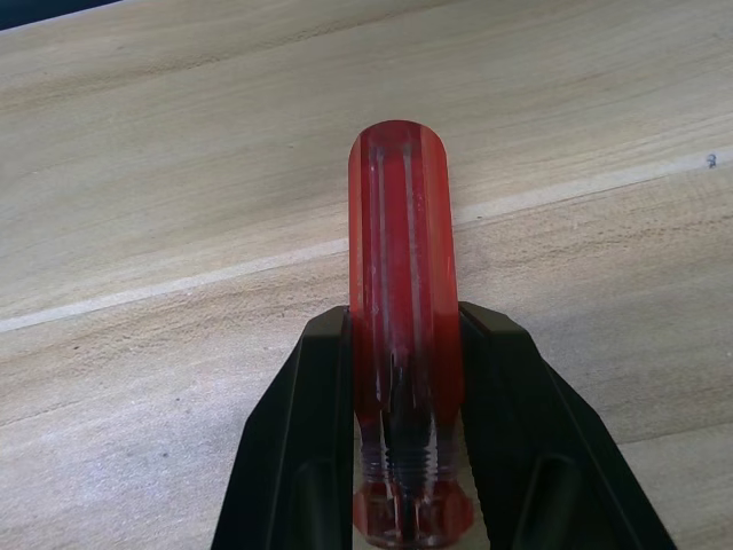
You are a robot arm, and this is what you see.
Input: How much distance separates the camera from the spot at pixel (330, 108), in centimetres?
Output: About 13.0 cm.
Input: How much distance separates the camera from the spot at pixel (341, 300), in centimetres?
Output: About 11.1 cm.
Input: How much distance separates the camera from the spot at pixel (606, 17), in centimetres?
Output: About 13.0 cm.
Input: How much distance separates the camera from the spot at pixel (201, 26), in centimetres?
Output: About 14.5 cm.
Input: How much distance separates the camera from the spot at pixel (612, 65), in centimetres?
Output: About 12.5 cm.
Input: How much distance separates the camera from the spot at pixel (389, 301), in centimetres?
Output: About 8.6 cm.
